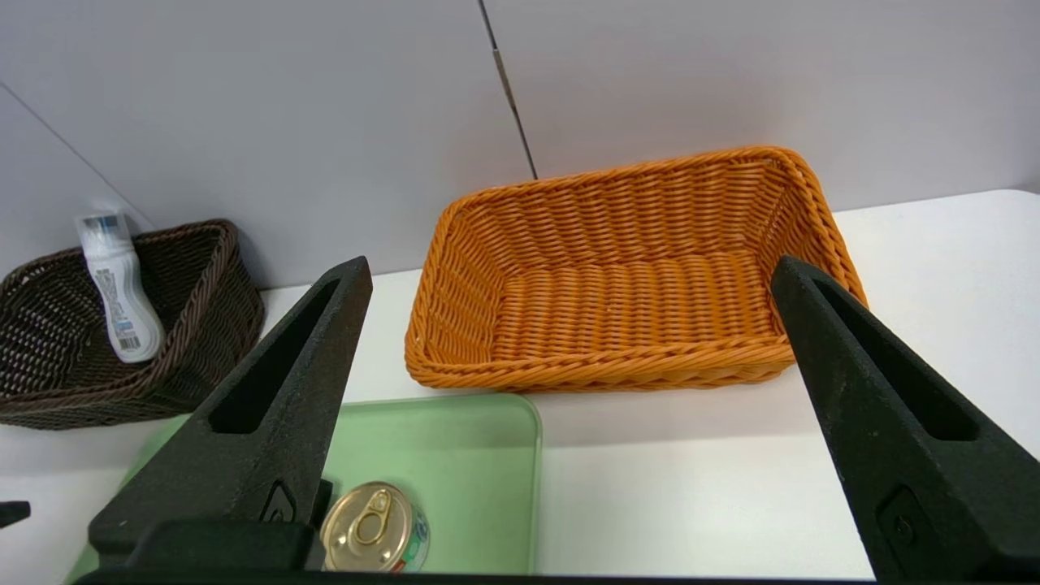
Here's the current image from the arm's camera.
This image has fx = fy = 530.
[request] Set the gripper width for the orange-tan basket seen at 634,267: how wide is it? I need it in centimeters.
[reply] 18.4cm
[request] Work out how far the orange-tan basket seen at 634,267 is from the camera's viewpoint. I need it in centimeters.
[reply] 47.5cm
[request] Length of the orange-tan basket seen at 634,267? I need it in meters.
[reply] 0.301m
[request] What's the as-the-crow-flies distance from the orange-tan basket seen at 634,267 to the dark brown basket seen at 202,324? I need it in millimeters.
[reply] 387mm
